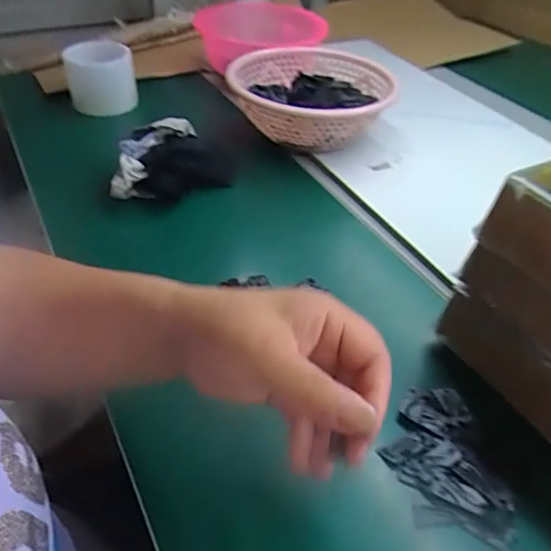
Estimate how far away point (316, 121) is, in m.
0.646
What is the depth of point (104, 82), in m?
0.678
